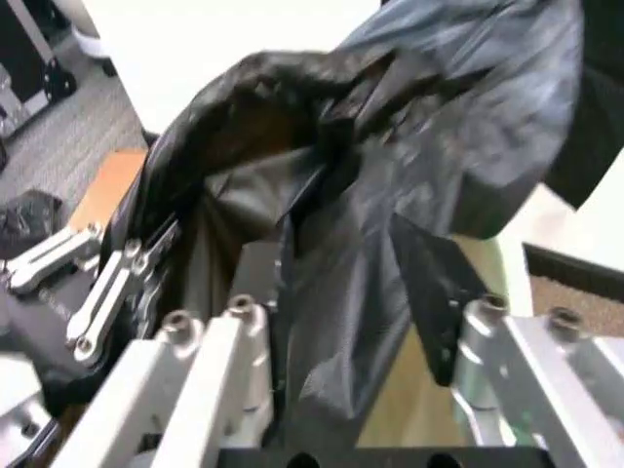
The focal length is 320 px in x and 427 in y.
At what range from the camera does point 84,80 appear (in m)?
1.098

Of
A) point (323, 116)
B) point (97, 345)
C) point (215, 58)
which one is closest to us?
point (97, 345)

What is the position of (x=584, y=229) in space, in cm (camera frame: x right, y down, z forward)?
(44.6, -0.7, 50.1)

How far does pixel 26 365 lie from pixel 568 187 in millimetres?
520

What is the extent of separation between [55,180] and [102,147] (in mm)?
135

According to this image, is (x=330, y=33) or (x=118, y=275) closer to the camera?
(x=118, y=275)

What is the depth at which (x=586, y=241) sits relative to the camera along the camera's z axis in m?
0.513

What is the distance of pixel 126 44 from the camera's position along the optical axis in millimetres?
682

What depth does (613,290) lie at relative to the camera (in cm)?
54.3

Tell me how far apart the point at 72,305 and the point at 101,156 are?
86.7cm

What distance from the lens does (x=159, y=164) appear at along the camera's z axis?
0.647 feet

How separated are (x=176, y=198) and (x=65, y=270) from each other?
0.071 meters

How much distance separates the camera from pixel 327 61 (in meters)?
0.183

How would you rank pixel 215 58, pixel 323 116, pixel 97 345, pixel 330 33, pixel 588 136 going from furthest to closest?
pixel 215 58
pixel 330 33
pixel 588 136
pixel 323 116
pixel 97 345

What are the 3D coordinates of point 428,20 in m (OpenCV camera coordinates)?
(0.075, -0.100, 0.195)

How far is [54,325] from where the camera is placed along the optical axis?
0.527ft

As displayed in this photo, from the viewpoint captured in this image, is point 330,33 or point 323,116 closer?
point 323,116

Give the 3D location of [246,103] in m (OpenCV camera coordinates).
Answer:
(-0.038, -0.060, 0.193)

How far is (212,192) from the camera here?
0.727ft

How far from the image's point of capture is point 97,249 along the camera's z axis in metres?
0.206

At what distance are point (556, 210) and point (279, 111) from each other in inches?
20.48

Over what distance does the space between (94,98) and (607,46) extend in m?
1.248

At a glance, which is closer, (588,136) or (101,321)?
(101,321)
